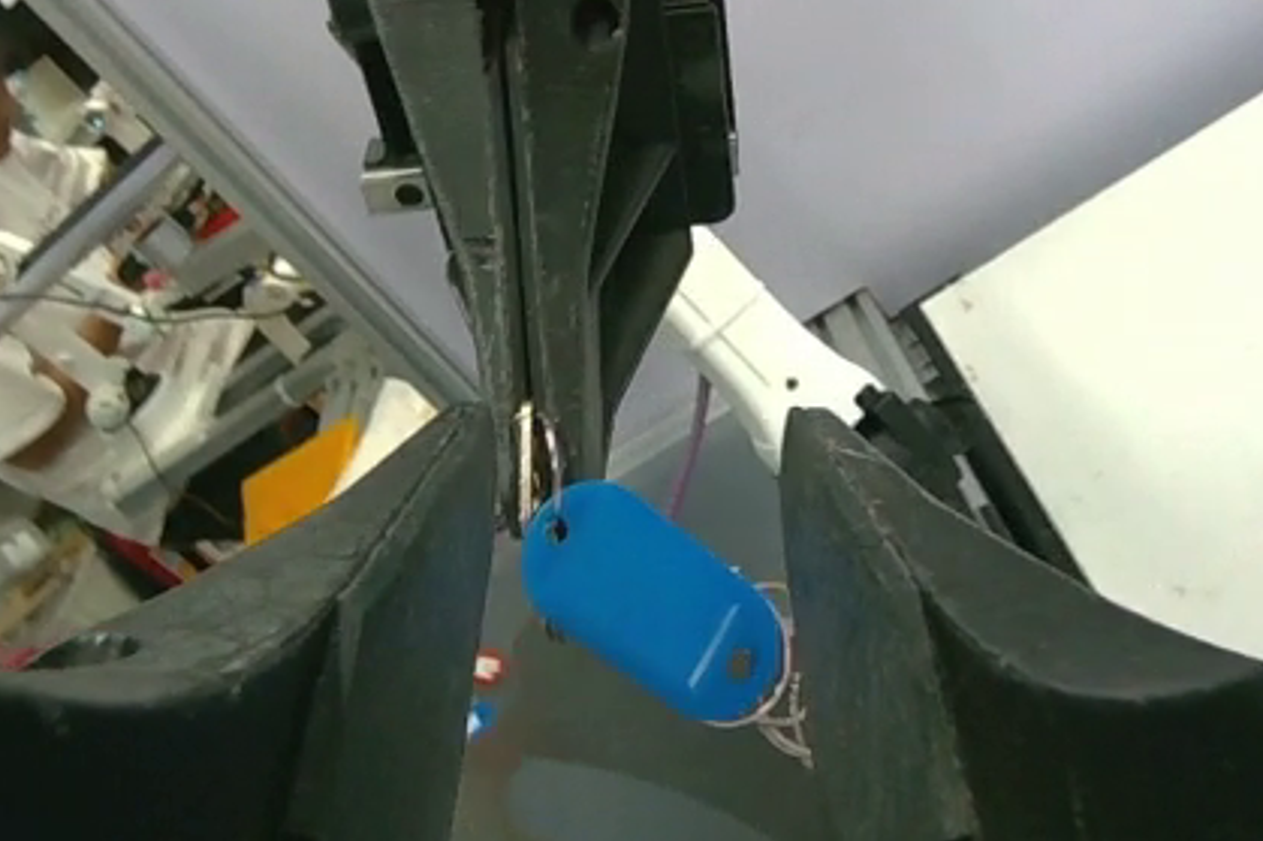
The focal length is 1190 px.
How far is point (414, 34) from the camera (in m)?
0.19
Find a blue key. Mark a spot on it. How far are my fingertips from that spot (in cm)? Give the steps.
Where the fingertips would meet: pixel (636, 432), depth ≈ 14.9 cm
Blue key: pixel (622, 580), depth ≈ 17.3 cm
Ahead = object depth - fingertip depth = 17.3 - 14.9 = 2.4 cm
Right of the fingertips ≈ -0.3 cm
Down from the fingertips ≈ 2.5 cm
Total distance = √(ahead² + right² + down²) = √(2.4² + (-0.3)² + 2.5²) = 3.5 cm
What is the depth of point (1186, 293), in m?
0.74
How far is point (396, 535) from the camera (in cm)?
9.7
